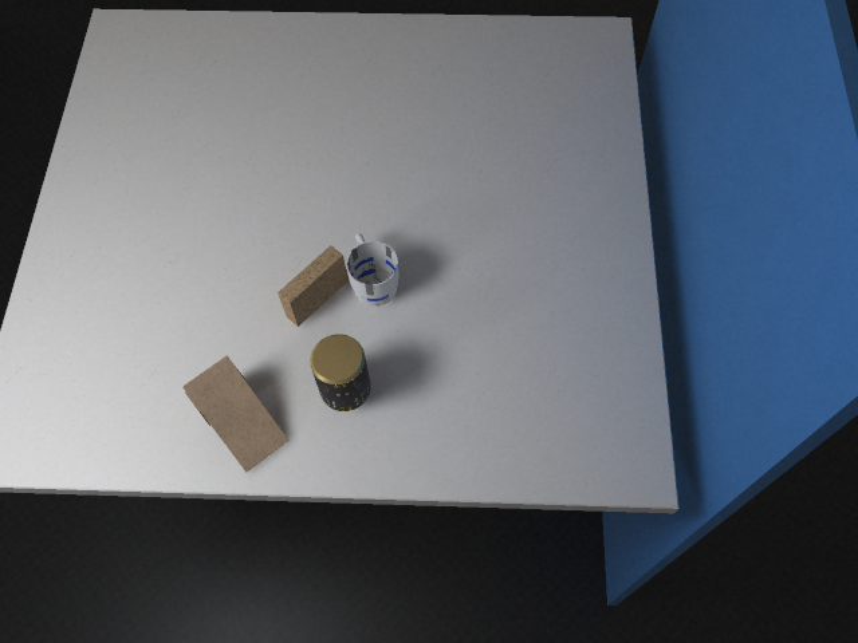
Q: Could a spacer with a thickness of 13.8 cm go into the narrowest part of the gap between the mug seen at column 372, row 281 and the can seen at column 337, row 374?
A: No
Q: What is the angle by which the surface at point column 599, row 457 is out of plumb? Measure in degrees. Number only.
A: 90
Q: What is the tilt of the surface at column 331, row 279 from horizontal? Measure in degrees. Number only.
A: 90
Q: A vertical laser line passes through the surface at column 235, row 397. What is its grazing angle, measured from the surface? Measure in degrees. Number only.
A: 56
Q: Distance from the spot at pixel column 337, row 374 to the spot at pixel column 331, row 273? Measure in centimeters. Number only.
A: 19.2
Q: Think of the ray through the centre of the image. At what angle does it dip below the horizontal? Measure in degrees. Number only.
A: 64
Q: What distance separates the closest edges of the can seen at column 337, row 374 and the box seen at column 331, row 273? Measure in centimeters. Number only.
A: 8.8
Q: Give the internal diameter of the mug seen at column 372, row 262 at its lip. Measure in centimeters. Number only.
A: 7.2
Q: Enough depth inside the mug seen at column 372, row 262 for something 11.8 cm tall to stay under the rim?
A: No
